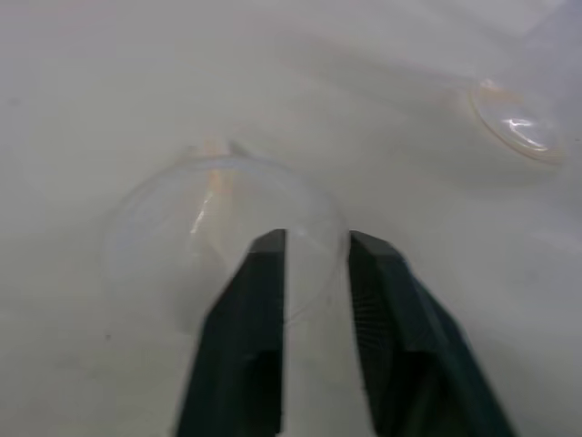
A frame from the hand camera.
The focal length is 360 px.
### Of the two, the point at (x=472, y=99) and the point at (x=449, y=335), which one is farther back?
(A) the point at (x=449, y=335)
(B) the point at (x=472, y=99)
(B) the point at (x=472, y=99)

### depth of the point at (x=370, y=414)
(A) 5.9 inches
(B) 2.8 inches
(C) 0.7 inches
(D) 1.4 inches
(B) 2.8 inches

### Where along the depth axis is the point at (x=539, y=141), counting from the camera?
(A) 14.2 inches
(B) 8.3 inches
(B) 8.3 inches

